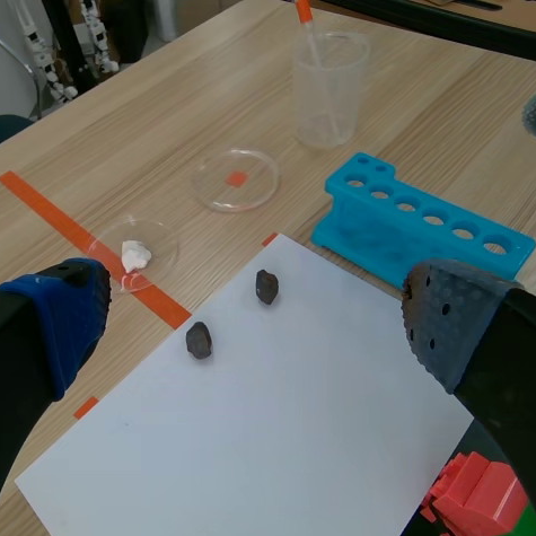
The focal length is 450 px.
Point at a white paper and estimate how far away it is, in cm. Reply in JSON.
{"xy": [312, 431], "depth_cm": 30.7}
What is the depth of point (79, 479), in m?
0.305
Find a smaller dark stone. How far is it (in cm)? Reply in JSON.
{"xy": [199, 343], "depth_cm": 34.1}
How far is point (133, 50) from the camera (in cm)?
201.6
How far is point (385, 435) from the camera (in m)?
0.300
